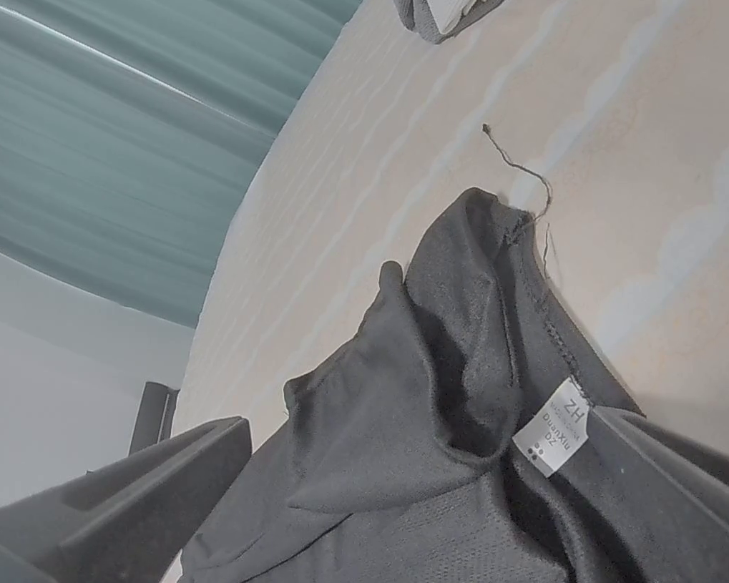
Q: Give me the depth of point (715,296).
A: 0.079 metres.
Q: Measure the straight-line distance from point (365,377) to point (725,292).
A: 0.172 metres.
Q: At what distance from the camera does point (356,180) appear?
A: 0.359 metres.
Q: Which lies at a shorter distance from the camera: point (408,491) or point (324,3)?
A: Point (408,491).
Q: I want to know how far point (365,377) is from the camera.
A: 0.209 metres.
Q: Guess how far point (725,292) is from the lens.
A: 0.077 metres.
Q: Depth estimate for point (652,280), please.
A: 0.098 metres.
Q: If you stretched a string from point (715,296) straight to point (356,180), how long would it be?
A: 0.321 metres.
